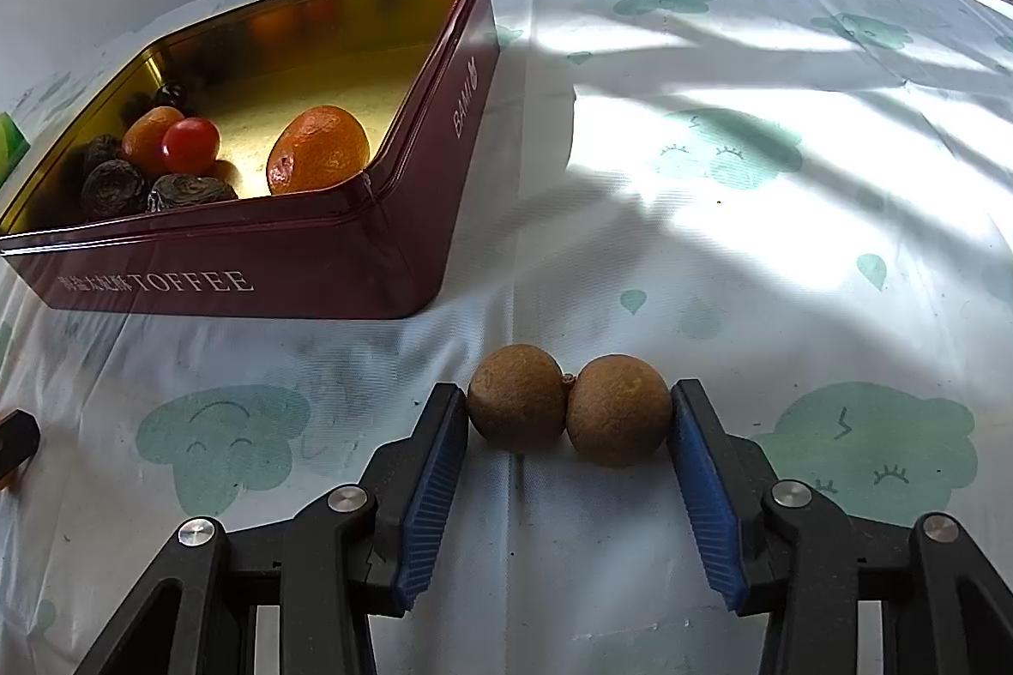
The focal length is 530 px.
Query: For a two-finger grasp, how wide is the small brown round fruit near (620,400)? I need it in mm.
Result: ~22 mm
Query: ok so the small brown round fruit near (620,400) and the red tomato near (191,141), which one is further away from the camera in this shot
Result: The red tomato
